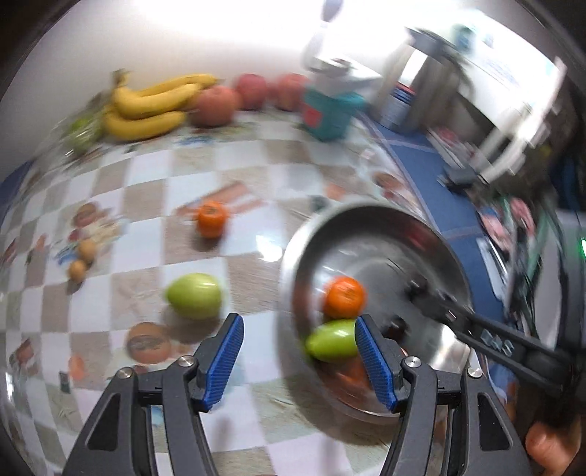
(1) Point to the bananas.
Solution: (154, 106)
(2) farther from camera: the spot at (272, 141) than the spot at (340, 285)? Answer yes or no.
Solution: Yes.
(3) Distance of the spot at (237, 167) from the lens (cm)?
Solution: 27.3 centimetres.
